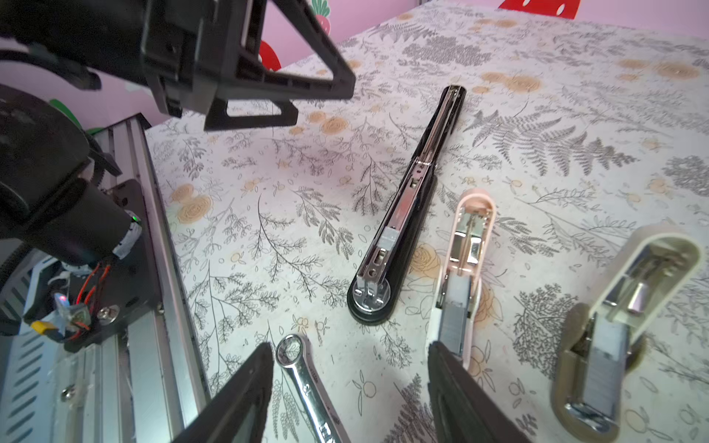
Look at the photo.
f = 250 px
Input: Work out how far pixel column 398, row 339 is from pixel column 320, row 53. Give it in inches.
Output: Close to 7.1 in.
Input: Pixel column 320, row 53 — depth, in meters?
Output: Approximately 0.142 m.
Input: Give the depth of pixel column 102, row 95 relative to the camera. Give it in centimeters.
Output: 42.9 cm from the camera.
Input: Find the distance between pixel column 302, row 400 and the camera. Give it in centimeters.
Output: That's 15.8 cm.
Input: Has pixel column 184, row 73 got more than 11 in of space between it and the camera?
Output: no
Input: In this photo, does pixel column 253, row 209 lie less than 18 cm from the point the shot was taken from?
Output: no
